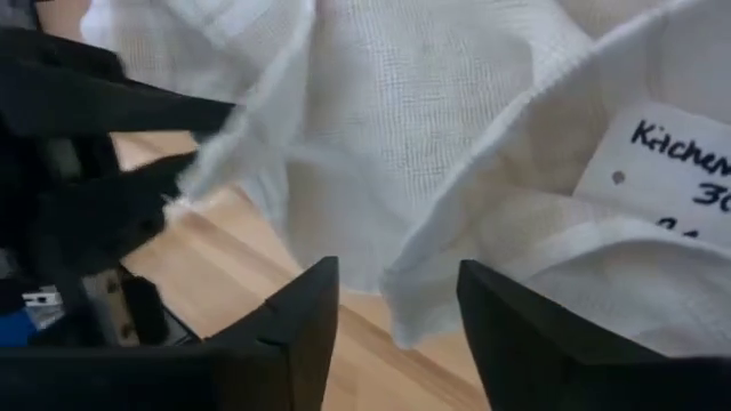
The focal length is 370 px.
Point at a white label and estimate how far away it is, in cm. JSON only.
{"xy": [674, 160], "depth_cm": 10.3}
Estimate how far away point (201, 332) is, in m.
0.416
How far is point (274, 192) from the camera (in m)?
0.169
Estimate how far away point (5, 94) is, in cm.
10.4
